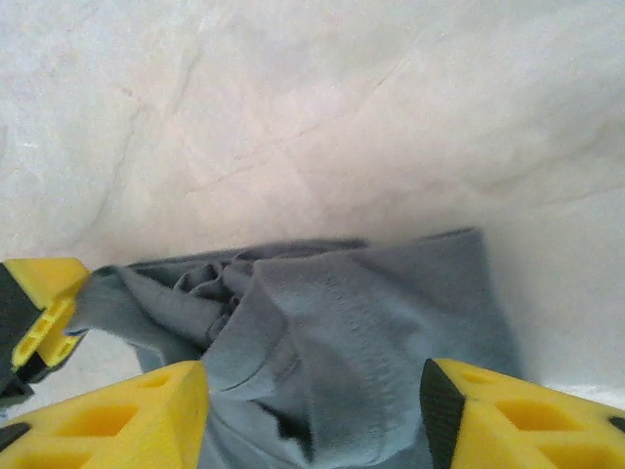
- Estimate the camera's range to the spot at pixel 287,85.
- 7 inches.
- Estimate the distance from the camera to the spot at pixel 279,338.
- 6 inches.
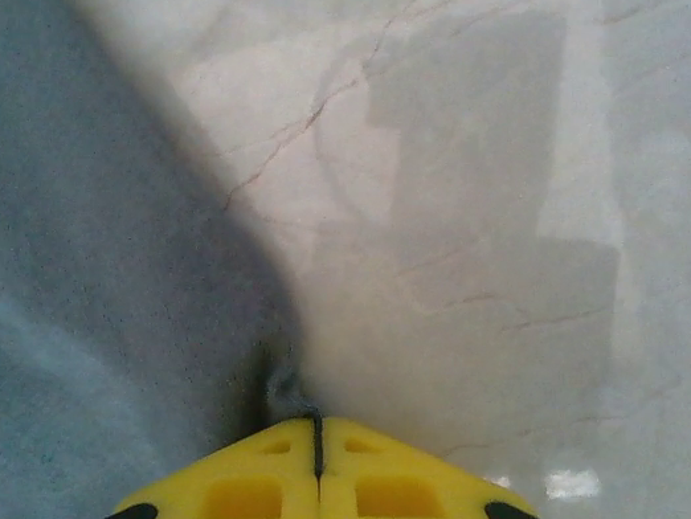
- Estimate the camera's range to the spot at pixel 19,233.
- 4 inches.
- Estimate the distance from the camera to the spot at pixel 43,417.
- 4 inches.
